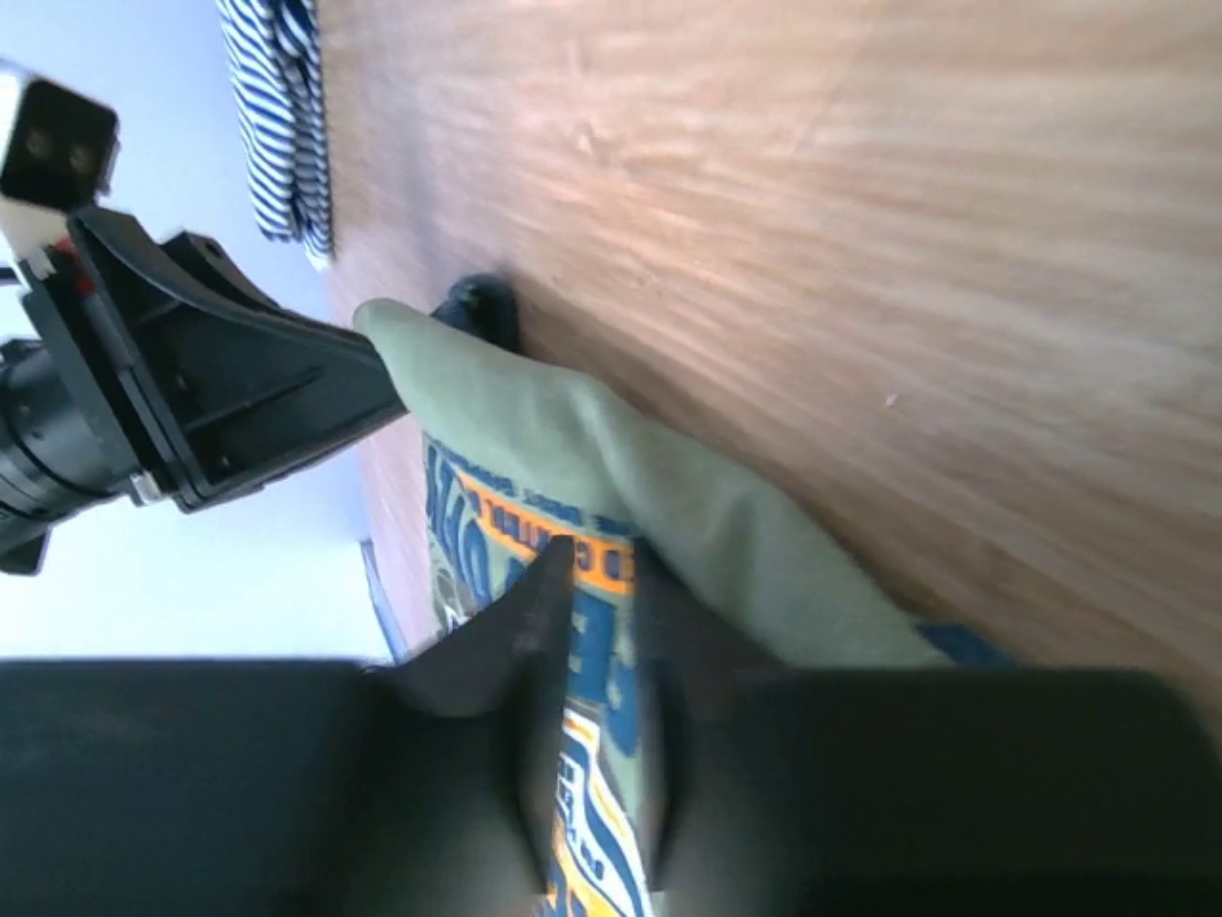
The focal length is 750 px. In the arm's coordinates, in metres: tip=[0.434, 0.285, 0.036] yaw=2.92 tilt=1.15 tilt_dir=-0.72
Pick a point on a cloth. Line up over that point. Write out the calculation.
Cloth: at (273, 48)
Spot straight below the gripper: (599, 547)
Gap right in the image ≈ -0.362 m
Gap up in the image ≈ 0.112 m
Image right, in the arm's axes = (cos(yaw), sin(yaw)) = (cos(2.92), sin(2.92)) = (-0.976, 0.220)
Image up, in the arm's axes = (-sin(yaw), cos(yaw)) = (-0.220, -0.976)
Move = gap right * image right + gap up * image up = -0.362 * (-0.976, 0.220) + 0.112 * (-0.220, -0.976) = (0.329, -0.189) m
Goal = tip + move = (0.434, 0.285) + (0.329, -0.189) = (0.763, 0.096) m
Length of the move = sqrt(0.329^2 + (-0.189)^2) = 0.379 m
Already lined up (within 0.02 m)? 0.379 >= 0.02, so no
